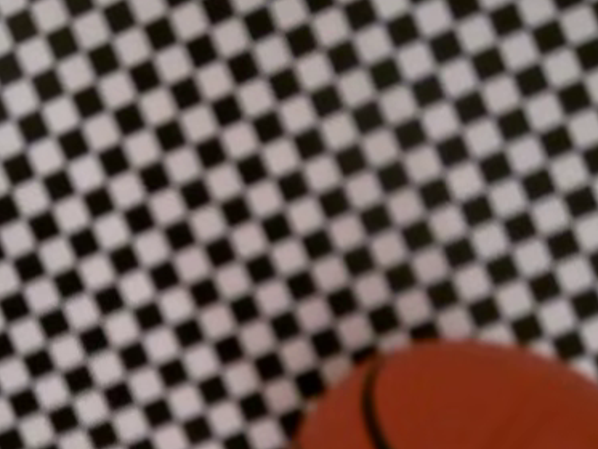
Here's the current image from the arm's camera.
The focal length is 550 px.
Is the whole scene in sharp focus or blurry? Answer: Slightly blurry
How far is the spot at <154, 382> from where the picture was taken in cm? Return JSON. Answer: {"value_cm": 11}
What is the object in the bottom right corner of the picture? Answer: It is a rounded orange-red object with a dark curved line on it, which looks like part of a basketball.
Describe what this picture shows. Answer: A rounded orange-red object with a dark curved line, resembling part of a basketball, is partly in view against a black and white checkered surface.
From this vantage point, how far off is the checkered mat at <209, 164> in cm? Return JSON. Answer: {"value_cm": 11}
